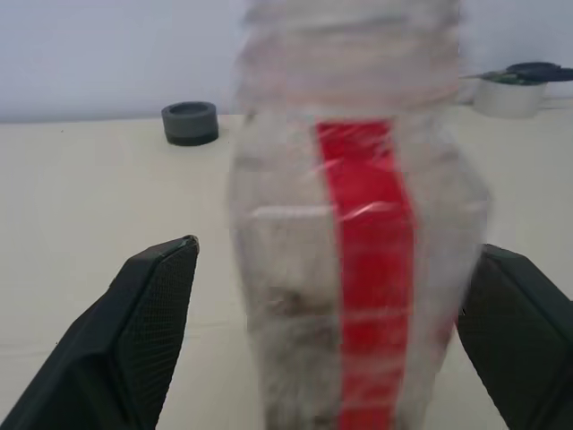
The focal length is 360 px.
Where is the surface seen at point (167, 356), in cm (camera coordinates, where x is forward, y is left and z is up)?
(7.6, 2.6, -3.1)

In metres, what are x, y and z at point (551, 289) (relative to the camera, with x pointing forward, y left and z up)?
(0.069, -0.053, -0.015)

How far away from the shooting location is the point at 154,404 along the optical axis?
70mm

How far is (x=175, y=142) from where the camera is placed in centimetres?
42.9

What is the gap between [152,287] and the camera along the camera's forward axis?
7.0 cm

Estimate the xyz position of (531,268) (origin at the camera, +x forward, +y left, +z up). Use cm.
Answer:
(7.5, -5.3, -1.1)

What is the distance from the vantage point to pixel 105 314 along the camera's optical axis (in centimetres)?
6.2

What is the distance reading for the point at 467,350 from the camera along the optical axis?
0.084 metres

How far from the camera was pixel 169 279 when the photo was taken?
0.079 m

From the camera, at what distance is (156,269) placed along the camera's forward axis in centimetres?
7.3

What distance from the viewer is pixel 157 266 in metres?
0.074

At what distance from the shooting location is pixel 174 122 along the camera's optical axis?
1.353 feet
